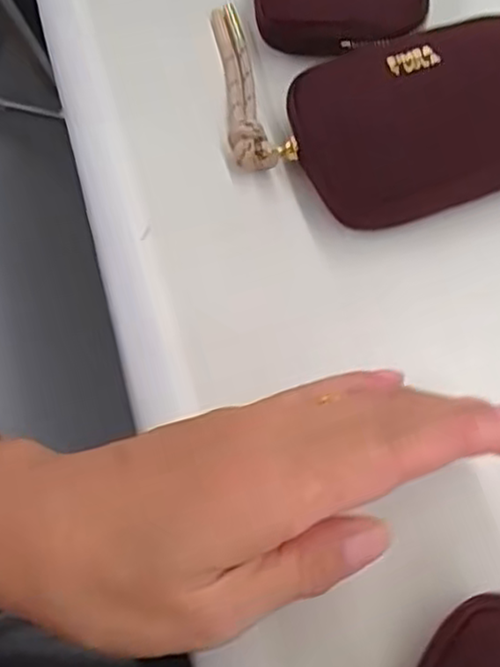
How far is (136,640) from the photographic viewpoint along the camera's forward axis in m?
0.197

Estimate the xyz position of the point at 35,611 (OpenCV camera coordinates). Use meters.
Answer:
(-0.057, 0.075, 0.205)

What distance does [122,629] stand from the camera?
19.7 centimetres

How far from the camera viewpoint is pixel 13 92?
1.443 meters

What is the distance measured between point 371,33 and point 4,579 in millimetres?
254

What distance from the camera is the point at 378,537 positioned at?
0.700 feet

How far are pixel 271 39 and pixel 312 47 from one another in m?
0.019

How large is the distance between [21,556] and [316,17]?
0.796ft

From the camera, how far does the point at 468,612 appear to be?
0.723 feet

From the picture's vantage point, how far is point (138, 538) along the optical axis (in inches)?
7.59

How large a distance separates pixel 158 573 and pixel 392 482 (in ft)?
0.213

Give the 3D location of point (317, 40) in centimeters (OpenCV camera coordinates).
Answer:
(3.1, -13.4, 31.2)

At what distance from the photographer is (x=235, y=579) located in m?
0.196

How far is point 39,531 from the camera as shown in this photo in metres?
0.205

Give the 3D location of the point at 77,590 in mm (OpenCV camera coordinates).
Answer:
(-44, 67, 199)

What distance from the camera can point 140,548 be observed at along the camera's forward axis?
7.58 inches

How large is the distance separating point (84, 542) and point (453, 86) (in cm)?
22.2
